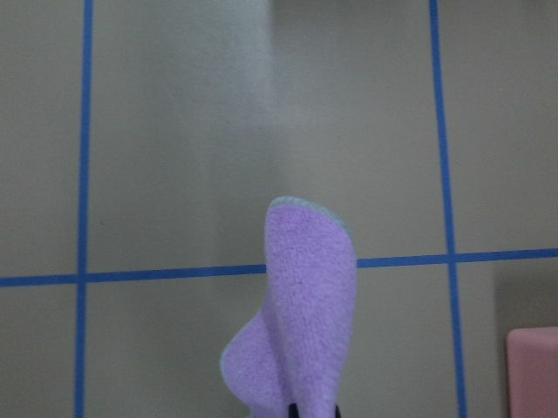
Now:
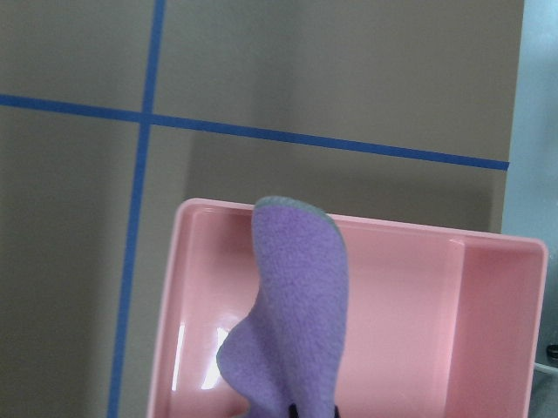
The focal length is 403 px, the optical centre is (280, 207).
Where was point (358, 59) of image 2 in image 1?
out of view
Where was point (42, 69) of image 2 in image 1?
[366, 233]
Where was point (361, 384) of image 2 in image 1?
out of view
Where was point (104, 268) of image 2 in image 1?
[443, 397]
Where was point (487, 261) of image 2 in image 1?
out of view
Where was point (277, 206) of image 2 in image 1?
moved
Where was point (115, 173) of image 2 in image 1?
[437, 311]
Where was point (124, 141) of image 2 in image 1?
[439, 281]
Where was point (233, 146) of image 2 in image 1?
[528, 269]
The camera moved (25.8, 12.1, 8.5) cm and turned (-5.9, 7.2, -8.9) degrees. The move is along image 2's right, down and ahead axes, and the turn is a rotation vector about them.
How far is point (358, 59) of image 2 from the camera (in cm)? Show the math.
Same point in image 1: out of view, so can't triangulate
Depth by eye ≈ 42.9 cm
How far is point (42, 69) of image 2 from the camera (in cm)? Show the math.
Same point in image 1: (366, 233)
Lens distortion: small
With the camera's turn undone = (366, 233) rotated by (5.9, -7.2, 8.9) degrees = (312, 200)
Shift in x = 312 - 42 = 270 px
Pixels from centre = 312 - 280 = 32 px
Depth = (focal length · move right - pixels from centre · move ahead) / shift = (403 · 25.8 - 32 · 8.5) / 270 = (10397.4 - 272) / 270 = 10125.4 / 270 = 37.5 cm
